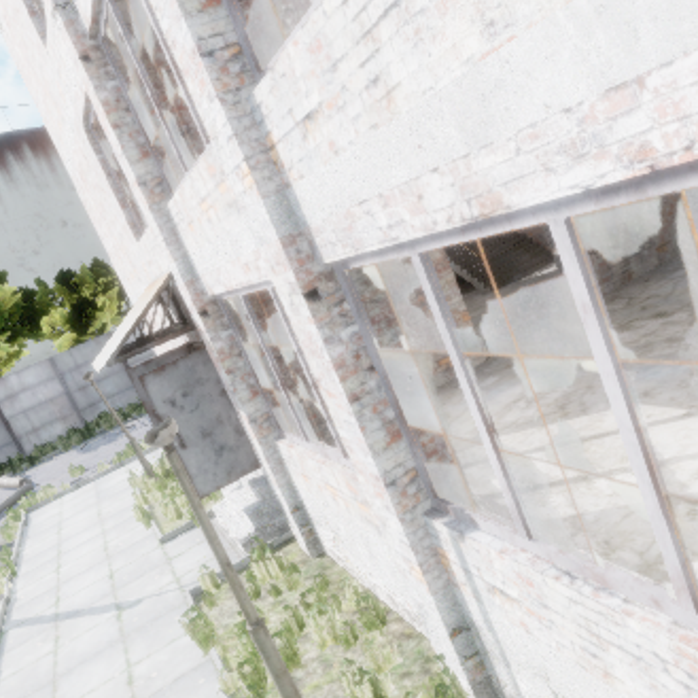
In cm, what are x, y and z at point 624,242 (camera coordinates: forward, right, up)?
(1295, 536, 205)

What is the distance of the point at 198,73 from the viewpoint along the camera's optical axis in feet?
16.6

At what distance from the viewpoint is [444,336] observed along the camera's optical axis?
417 cm

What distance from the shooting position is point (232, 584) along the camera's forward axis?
6077 millimetres

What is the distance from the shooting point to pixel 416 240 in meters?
3.97

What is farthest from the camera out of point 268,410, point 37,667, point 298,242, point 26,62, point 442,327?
point 26,62

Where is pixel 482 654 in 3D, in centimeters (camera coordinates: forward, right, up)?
(579, 117, -264)

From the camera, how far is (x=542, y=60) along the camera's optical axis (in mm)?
2401

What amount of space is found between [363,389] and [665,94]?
3.62m

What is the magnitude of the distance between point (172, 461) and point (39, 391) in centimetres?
2939

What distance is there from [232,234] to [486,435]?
376cm

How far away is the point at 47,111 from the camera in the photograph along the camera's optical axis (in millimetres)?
15864

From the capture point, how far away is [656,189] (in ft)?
7.69

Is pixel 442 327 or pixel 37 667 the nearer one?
pixel 442 327

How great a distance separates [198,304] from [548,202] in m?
7.10

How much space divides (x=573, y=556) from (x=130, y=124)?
25.3 feet

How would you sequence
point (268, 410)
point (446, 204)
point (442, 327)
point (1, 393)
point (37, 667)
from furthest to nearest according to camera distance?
point (1, 393) → point (37, 667) → point (268, 410) → point (442, 327) → point (446, 204)

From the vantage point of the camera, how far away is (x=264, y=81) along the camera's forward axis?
459 cm

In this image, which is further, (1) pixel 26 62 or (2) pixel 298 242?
(1) pixel 26 62

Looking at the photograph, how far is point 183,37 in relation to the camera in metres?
5.00

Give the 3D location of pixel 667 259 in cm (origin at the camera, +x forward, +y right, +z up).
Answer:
(1338, 641, 179)

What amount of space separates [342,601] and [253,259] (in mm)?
4552

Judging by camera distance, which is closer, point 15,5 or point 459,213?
point 459,213
